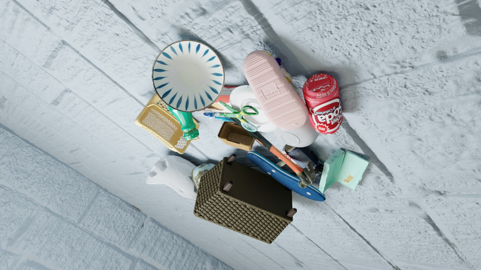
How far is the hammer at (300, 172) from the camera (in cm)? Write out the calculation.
Edge pixels: (235, 117), (307, 186)
Actual size across the line of sight ≈ 28.5 cm
Size in pixels = √((307 - 235)² + (186 - 117)²) = 100 px
Focal length ≈ 340 px
Distance from the camera = focal length × actual size / size in pixels = 340 × 28.5 / 100 = 96.9 cm
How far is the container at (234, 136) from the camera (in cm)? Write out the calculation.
Edge pixels: (219, 129), (253, 142)
Actual size across the line of sight ≈ 11.4 cm
Size in pixels = √((253 - 219)² + (142 - 129)²) = 36 px
Distance from the camera = focal length × actual size / size in pixels = 340 × 11.4 / 36 = 107.7 cm
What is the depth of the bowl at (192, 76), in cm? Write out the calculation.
Edge pixels: (151, 75), (224, 75)
Actual size across the line of sight ≈ 18.4 cm
Size in pixels = 224 - 151 = 73 px
Distance from the camera = focal length × actual size / size in pixels = 340 × 18.4 / 73 = 85.7 cm
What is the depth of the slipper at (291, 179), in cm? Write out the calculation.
Edge pixels: (247, 155), (323, 200)
Actual size across the line of sight ≈ 29.8 cm
Size in pixels = √((323 - 247)² + (200 - 155)²) = 88 px
Distance from the camera = focal length × actual size / size in pixels = 340 × 29.8 / 88 = 115.1 cm
